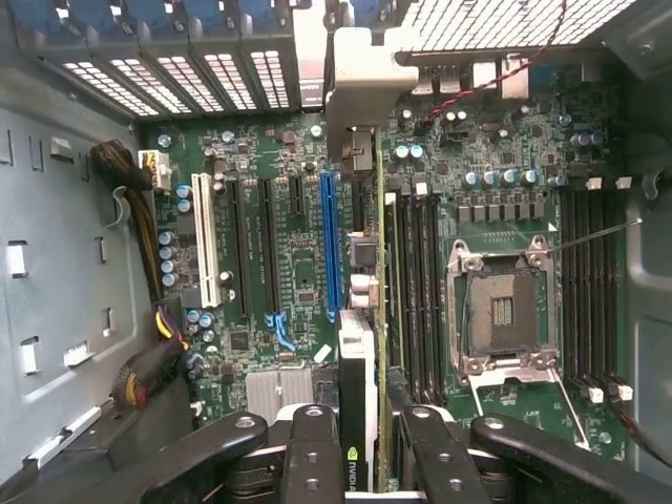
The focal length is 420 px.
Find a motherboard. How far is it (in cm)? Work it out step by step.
Position in the image: (267, 238)
Edges: (163, 261), (622, 263)
Apparent size = √((622 − 163)² + (263 − 261)²) = 459 px
Real size ≈ 31.6 cm
Depth = focal length × real size / apparent size = 420 × 31.6 / 459 = 28.9 cm
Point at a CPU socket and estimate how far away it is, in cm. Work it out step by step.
Position in the image: (500, 299)
Edges: (498, 251), (505, 379)
Apparent size = √((505 − 498)² + (379 − 251)²) = 128 px
Real size ≈ 8.7 cm
Depth = focal length × real size / apparent size = 420 × 8.7 / 128 = 28.5 cm
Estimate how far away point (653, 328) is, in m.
0.272
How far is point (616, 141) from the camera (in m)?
0.285
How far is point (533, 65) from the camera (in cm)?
26.3
